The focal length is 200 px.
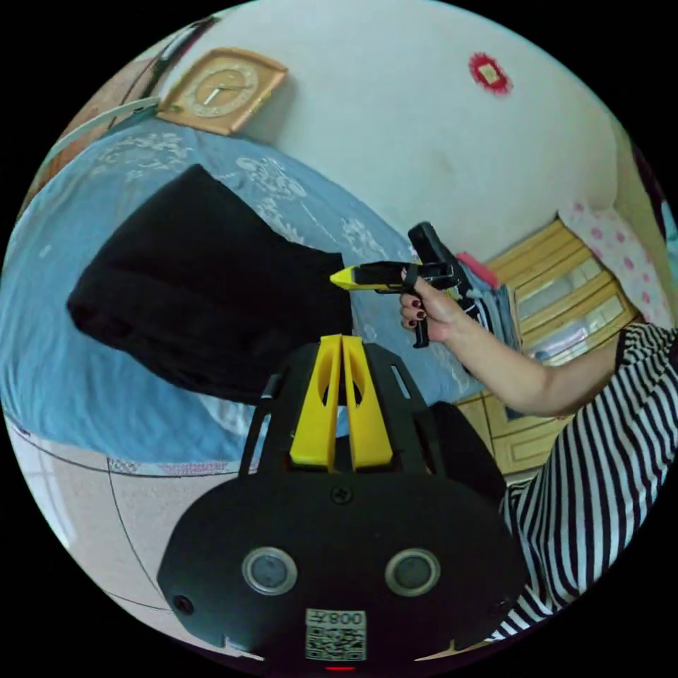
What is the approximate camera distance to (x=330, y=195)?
0.808m

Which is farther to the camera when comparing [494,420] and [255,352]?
[494,420]

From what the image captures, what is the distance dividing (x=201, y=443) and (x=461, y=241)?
2.183 meters

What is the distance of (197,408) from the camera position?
204mm

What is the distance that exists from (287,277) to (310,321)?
10.5 centimetres

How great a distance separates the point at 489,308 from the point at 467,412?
1506 millimetres

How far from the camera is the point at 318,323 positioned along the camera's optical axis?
0.398 m

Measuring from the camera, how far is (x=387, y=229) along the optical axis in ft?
3.883

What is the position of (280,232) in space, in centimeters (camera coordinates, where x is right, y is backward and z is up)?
(-16.8, -46.8, 30.4)

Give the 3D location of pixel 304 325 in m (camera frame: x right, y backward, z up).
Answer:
(-0.074, -0.368, 0.036)

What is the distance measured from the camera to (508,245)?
1.586 meters

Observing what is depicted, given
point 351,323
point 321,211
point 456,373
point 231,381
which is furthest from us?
point 456,373

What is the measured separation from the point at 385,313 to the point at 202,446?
58.7 centimetres

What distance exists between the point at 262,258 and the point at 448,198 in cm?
150.7

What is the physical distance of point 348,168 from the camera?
0.884m

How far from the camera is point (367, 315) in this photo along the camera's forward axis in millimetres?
553

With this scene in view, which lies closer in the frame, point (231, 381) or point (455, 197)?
point (231, 381)

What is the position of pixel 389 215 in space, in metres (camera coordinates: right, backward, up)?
(0.336, -1.242, 0.938)

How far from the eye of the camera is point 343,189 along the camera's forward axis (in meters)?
0.990

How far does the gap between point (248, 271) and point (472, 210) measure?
70.71 inches

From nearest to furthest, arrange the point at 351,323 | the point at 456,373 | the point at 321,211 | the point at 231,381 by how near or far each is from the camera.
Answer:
the point at 231,381, the point at 351,323, the point at 321,211, the point at 456,373

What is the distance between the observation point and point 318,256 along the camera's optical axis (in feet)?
1.625

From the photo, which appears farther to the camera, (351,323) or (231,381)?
(351,323)
